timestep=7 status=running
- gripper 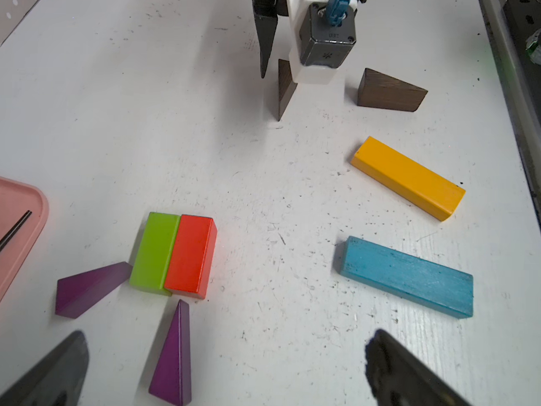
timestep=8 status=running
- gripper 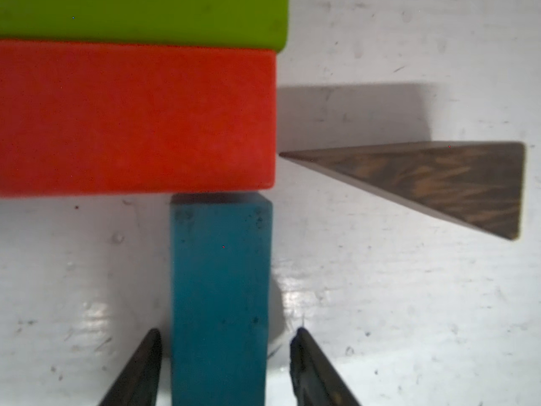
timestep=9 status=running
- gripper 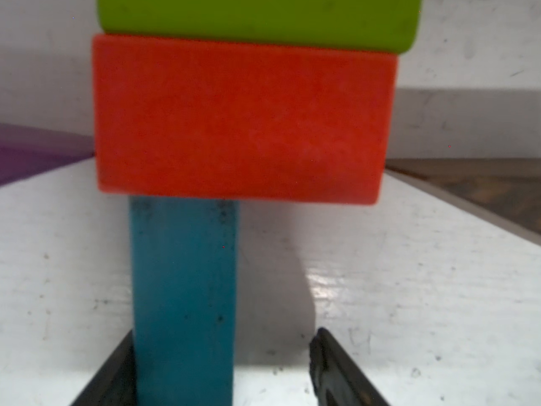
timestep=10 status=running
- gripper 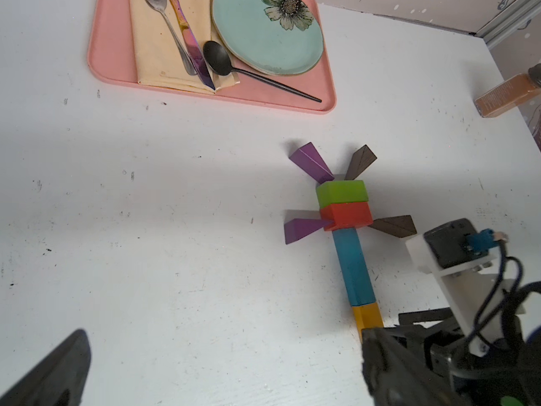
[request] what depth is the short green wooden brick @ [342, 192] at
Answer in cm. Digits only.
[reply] 40.8
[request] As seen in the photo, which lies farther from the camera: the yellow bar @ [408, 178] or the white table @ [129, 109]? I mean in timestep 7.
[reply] white table
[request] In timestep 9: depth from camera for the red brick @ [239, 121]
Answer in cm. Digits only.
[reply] 5.5
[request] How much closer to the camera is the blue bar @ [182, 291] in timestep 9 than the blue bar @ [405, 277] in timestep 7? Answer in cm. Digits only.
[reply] 16.6
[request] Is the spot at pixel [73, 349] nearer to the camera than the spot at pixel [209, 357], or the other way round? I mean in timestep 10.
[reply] spot at pixel [73, 349]
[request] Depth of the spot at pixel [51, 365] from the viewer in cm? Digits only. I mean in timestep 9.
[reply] 9.2
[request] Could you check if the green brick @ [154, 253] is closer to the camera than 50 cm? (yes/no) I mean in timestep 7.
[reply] Yes
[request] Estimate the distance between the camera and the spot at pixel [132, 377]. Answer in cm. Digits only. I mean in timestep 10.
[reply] 27.1
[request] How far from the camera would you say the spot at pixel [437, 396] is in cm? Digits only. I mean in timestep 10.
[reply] 7.7
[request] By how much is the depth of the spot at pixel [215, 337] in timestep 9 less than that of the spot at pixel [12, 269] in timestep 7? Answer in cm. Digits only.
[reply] 15.7
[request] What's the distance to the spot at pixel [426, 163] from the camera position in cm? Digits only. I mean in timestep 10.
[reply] 54.1
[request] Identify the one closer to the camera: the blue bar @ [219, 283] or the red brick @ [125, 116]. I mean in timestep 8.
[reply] red brick
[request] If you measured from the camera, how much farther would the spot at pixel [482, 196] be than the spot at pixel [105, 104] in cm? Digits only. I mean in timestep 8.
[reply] 3.3
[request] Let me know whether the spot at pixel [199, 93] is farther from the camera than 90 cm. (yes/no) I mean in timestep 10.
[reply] No
